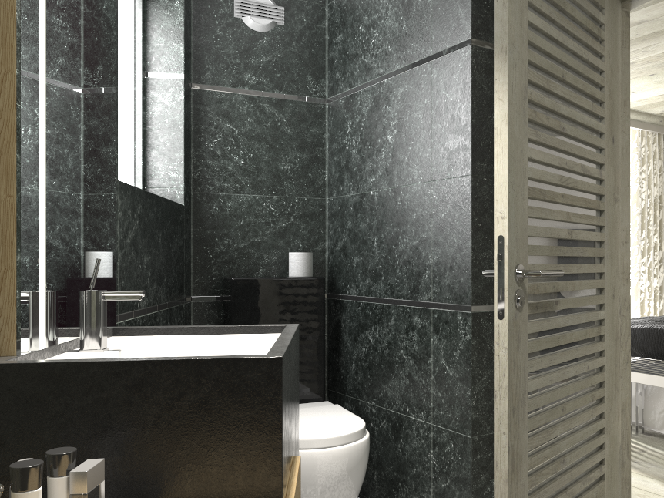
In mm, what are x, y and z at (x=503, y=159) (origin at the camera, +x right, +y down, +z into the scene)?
(540, -287, 2086)

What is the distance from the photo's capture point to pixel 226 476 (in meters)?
1.52

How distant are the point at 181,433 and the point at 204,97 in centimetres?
258

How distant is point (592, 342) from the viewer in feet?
8.66

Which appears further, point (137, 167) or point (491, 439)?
point (137, 167)

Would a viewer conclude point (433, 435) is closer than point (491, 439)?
No

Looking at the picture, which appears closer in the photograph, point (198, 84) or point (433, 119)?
point (433, 119)

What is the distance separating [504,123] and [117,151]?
1333 mm

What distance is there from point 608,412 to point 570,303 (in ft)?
2.08

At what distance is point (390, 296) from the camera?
3.34m

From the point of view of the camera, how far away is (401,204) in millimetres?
3257

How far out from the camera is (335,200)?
388 centimetres

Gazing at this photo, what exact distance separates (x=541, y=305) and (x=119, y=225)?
149 centimetres

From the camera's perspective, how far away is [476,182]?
278cm

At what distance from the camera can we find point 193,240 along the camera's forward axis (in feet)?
12.3

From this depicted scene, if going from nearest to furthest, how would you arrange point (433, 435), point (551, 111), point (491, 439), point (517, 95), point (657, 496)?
point (517, 95), point (551, 111), point (491, 439), point (433, 435), point (657, 496)

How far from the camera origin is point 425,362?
3.06 m

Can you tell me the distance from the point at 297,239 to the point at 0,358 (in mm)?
2384

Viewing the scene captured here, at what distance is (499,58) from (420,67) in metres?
1.06

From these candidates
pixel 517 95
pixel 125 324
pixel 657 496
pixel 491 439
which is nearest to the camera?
pixel 517 95

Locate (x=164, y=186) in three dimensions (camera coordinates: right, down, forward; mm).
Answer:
(-817, -308, 3573)

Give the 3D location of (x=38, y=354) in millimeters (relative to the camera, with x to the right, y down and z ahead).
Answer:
(-678, 251, 1734)

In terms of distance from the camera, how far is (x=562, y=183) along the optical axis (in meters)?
2.38
